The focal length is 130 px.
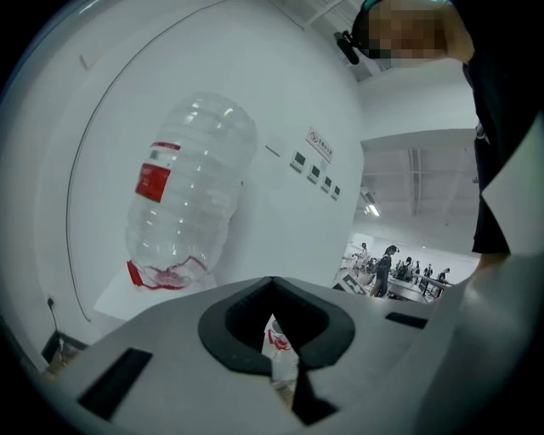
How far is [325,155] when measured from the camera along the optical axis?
74.1 cm

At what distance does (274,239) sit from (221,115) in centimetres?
52.3

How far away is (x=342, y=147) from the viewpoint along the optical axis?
2.780 ft

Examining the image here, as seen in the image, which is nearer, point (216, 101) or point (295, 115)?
point (216, 101)

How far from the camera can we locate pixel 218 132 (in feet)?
0.652

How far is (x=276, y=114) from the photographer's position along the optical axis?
0.530 meters

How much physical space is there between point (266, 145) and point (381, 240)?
23.970ft

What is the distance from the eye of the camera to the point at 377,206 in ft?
15.362

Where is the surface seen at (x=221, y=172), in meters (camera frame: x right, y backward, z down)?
(-0.094, -0.224, -0.083)

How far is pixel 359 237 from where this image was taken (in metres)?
5.676

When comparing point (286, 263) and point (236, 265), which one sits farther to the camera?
point (286, 263)

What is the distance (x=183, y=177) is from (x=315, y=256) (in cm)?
81.4

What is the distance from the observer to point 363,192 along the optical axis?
3.368 m

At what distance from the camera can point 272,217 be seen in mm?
587

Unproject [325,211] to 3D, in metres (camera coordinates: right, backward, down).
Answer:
(0.353, -0.796, -0.028)

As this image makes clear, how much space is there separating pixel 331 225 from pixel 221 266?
2.394 ft

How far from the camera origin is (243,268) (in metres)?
0.541

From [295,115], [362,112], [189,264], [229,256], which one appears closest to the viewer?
[189,264]

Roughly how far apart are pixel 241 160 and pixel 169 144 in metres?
0.142

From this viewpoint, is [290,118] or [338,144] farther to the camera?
[338,144]

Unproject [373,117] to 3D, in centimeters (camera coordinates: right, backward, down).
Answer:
(111.4, -97.1, -108.1)

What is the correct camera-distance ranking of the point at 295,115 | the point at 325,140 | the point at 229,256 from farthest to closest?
the point at 325,140, the point at 295,115, the point at 229,256

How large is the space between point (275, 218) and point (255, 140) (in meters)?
0.375
